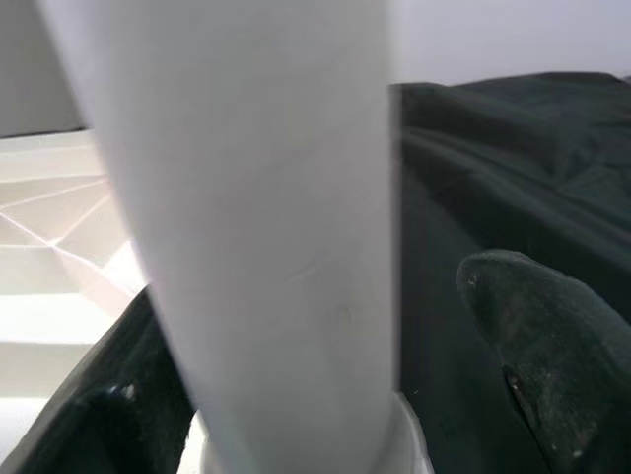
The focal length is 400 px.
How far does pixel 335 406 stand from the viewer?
0.209ft

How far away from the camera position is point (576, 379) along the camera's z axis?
0.061 meters

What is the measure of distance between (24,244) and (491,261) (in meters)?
0.253

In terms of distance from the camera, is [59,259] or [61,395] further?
[59,259]

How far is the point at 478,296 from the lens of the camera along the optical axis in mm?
82

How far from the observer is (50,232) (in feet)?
0.782

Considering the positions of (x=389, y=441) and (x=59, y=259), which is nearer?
(x=389, y=441)

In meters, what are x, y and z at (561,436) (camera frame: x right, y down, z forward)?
(0.039, 0.032, 0.063)

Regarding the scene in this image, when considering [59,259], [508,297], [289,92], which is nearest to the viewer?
[289,92]

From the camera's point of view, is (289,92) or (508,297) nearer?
(289,92)

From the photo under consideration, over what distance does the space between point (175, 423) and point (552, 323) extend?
6.5 cm

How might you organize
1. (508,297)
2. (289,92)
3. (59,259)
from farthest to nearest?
(59,259) > (508,297) > (289,92)

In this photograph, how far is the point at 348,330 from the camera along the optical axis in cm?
6.1

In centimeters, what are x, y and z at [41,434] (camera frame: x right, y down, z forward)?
(-3.7, 2.7, 5.4)

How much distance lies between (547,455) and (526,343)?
18 millimetres

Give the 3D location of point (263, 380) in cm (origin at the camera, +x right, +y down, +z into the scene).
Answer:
(-0.8, 2.3, 6.1)

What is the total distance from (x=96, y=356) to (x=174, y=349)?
0.037 ft

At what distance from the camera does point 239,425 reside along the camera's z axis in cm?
6.5

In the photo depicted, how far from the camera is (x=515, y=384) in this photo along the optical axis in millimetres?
74

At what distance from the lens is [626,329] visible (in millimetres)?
62

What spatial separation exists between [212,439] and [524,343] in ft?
0.190

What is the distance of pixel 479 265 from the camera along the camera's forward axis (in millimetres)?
83

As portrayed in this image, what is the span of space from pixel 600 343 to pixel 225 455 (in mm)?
63
